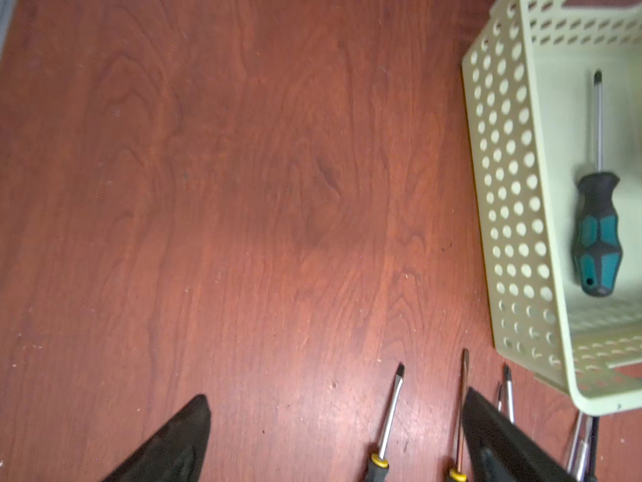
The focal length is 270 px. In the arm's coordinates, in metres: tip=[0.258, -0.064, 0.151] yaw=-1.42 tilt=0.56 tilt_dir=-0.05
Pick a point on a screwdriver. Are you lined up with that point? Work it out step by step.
Screwdriver: pixel (597, 250)
Spot straight below the gripper: (315, 324)
Offset right in the picture ≈ 0.255 m
Offset up in the picture ≈ 0.059 m
Picture right, in the arm's axes = (cos(yaw), sin(yaw)) = (cos(-1.42), sin(-1.42)) = (0.150, -0.989)
Picture up, in the arm's axes = (-sin(yaw), cos(yaw)) = (0.989, 0.150)
Move = offset right * picture right + offset up * picture up = 0.255 * (0.150, -0.989) + 0.059 * (0.989, 0.150) = (0.097, -0.243) m
Goal = tip + move = (0.258, -0.064) + (0.097, -0.243) = (0.355, -0.307) m
Distance to move = sqrt(0.097^2 + (-0.243)^2) = 0.262 m
Lined up (within 0.02 m)? 0.262 >= 0.02, so no
